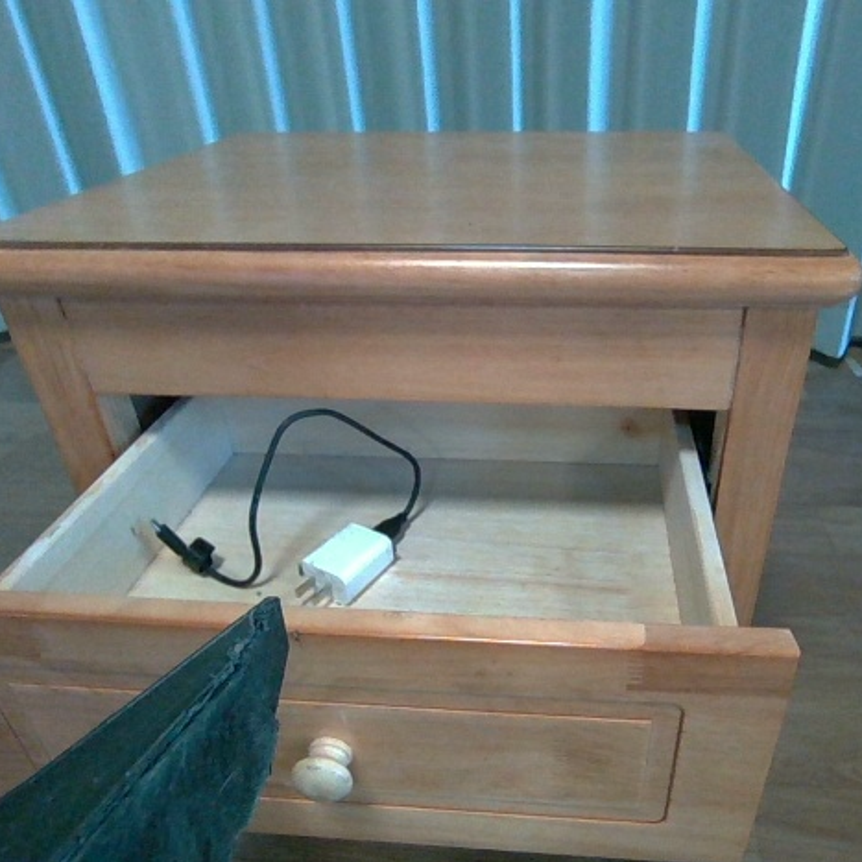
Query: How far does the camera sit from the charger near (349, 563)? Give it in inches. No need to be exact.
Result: 17in
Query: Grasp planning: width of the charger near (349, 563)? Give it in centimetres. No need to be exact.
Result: 5cm
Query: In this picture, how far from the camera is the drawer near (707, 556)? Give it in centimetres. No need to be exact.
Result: 36cm
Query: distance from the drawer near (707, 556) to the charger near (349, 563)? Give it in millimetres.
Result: 209mm
